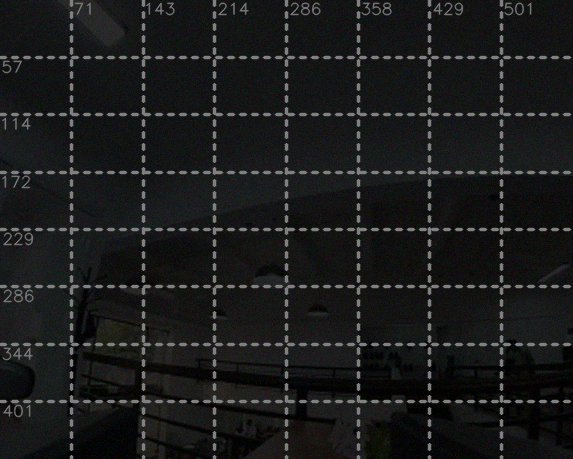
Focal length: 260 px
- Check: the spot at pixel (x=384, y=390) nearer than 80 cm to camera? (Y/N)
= N
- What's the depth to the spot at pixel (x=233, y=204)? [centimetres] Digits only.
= 201
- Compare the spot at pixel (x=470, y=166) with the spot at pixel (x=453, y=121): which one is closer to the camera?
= spot at pixel (x=470, y=166)
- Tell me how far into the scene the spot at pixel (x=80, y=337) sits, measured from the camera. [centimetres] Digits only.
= 168
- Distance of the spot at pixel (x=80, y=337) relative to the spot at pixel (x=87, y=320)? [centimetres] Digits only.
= 16
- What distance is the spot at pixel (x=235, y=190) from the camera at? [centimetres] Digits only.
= 208
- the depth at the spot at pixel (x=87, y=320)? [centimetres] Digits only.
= 178
